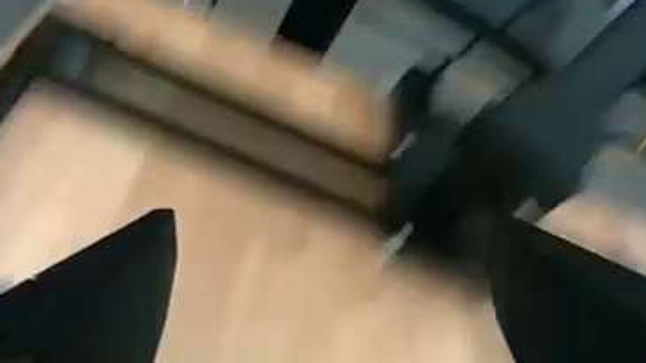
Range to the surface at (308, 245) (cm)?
44.8 centimetres
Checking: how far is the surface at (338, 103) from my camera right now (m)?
0.565 metres
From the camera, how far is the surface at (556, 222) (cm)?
59.9 centimetres
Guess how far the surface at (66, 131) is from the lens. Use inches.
15.8 inches
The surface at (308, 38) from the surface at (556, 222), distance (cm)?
41.3 centimetres
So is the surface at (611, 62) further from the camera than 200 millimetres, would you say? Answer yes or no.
yes
